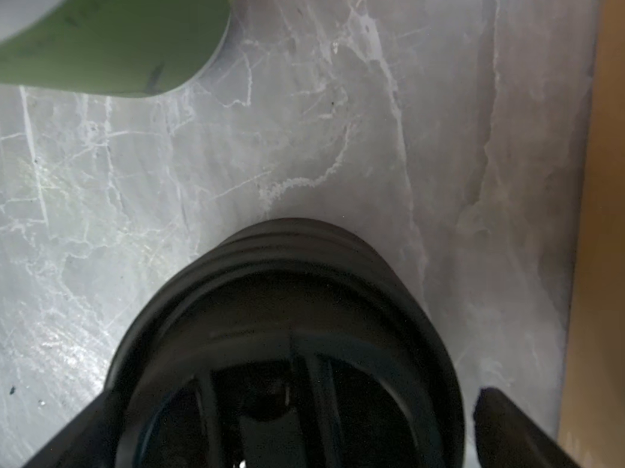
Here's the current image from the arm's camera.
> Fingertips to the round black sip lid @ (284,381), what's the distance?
The round black sip lid @ (284,381) is 17mm away.
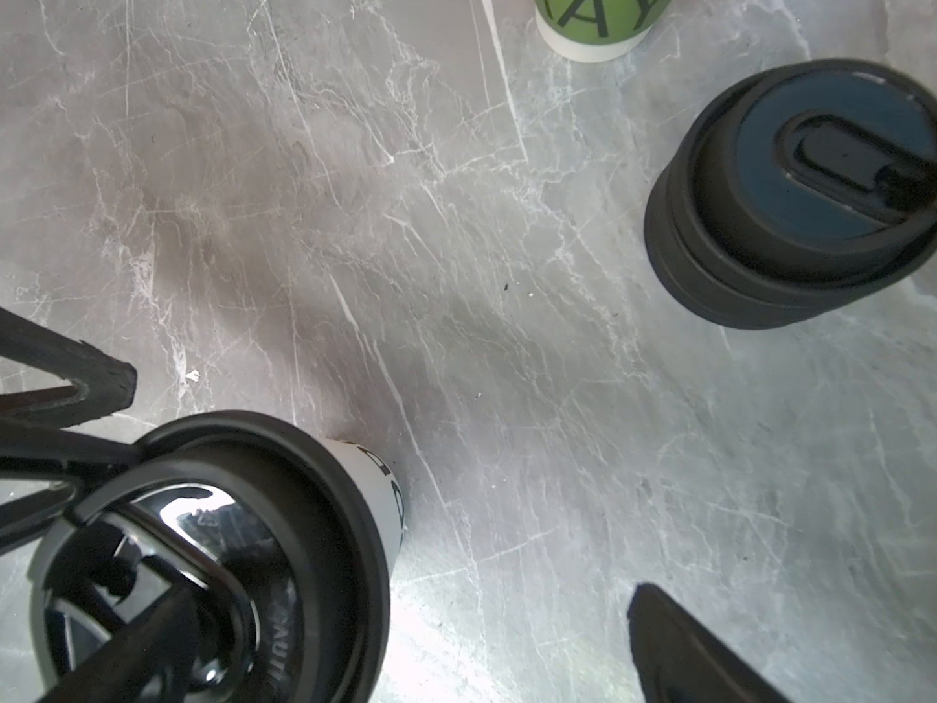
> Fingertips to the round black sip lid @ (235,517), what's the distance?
The round black sip lid @ (235,517) is 43mm away.
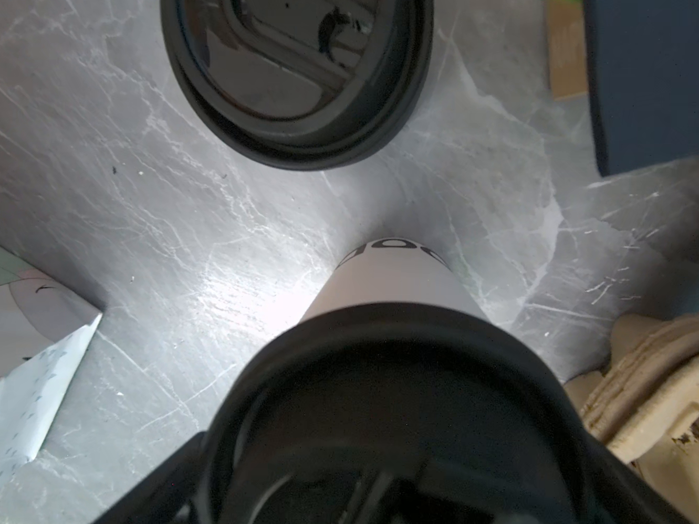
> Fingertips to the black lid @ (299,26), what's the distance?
The black lid @ (299,26) is 113mm away.
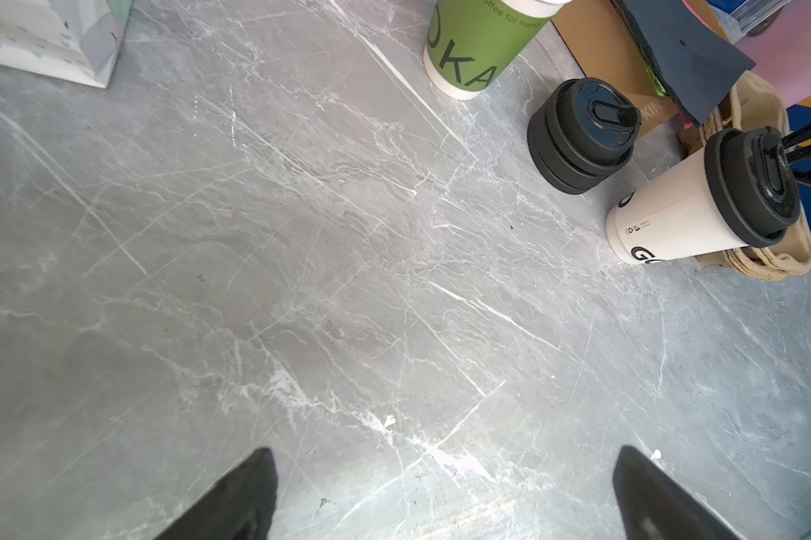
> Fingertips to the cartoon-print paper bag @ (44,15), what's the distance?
The cartoon-print paper bag is 244mm away.
